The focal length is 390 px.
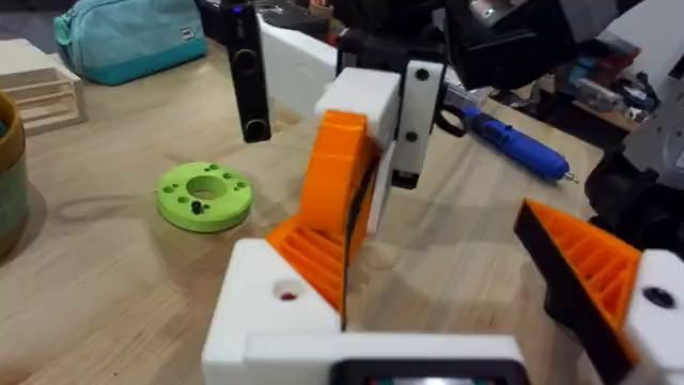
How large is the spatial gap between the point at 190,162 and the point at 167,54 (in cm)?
24.1

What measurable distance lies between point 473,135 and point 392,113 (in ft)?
1.805

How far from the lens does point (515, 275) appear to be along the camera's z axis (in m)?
0.437

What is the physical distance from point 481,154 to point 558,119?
115.0 centimetres

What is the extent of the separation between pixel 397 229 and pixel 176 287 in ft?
0.783

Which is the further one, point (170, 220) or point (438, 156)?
point (438, 156)

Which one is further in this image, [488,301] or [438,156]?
[438,156]

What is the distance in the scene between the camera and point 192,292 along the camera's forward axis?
1.020 feet

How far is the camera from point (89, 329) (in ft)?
0.876

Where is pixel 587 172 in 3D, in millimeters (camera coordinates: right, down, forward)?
(456, -44, 715)

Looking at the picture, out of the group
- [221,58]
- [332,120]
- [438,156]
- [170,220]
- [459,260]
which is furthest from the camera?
[221,58]

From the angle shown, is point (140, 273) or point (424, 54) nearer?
point (424, 54)

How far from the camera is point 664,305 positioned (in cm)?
11.3

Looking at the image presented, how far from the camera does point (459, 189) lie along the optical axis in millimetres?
548

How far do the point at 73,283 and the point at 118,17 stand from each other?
376 mm

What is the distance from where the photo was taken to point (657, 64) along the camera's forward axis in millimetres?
1799

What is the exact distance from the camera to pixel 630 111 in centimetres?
152.7

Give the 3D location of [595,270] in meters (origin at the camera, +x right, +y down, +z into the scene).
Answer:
(0.091, 0.026, 0.138)

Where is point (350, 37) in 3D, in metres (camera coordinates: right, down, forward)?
(0.006, -0.091, 0.223)

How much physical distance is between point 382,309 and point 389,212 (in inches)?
5.65

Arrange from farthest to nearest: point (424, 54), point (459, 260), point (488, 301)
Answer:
point (459, 260) → point (488, 301) → point (424, 54)

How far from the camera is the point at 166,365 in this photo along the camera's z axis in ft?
0.862

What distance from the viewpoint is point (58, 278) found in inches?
11.40
